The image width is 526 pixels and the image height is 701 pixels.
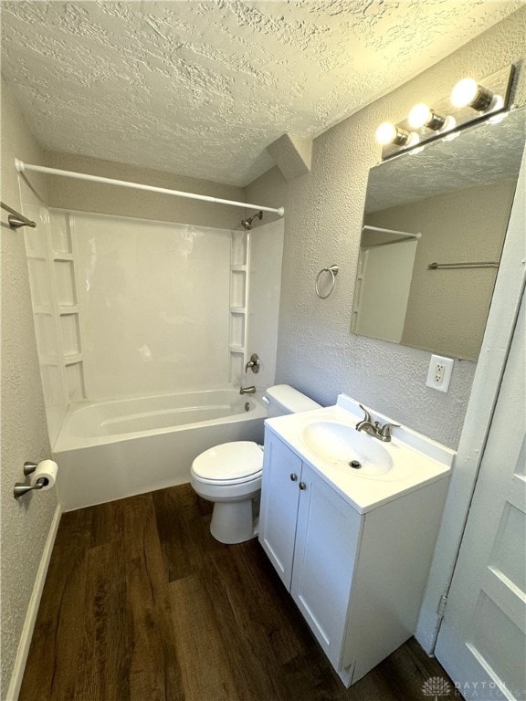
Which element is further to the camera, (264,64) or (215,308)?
(215,308)

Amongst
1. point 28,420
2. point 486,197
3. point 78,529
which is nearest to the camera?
point 486,197

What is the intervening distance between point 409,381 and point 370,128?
1.15 meters

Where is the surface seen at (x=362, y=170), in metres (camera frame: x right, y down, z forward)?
(0.47, -0.86, 1.35)

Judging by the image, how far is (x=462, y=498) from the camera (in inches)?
40.1

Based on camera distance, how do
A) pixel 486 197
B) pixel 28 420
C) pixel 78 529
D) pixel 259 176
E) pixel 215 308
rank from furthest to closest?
1. pixel 215 308
2. pixel 259 176
3. pixel 78 529
4. pixel 28 420
5. pixel 486 197

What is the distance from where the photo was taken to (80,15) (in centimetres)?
90

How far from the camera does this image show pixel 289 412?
1.66 m

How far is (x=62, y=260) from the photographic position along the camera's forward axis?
7.17 ft

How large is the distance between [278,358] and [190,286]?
3.64ft

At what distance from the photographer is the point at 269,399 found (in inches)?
72.9

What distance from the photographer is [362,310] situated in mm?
1404

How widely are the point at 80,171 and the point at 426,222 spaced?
2.34 metres

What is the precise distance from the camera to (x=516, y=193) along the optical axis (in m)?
0.85

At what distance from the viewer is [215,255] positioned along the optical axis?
2.67m

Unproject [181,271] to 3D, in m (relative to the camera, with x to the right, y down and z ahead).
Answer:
(-0.74, -0.71, 2.57)

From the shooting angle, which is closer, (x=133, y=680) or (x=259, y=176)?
(x=133, y=680)

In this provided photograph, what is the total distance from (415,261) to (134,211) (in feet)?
7.09

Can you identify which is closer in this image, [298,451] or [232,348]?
[298,451]

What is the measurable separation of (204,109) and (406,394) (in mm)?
1637

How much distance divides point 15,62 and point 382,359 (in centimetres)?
192

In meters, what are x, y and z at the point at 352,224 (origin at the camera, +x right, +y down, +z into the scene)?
(0.45, -0.63, 1.43)

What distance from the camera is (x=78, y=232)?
7.21 feet
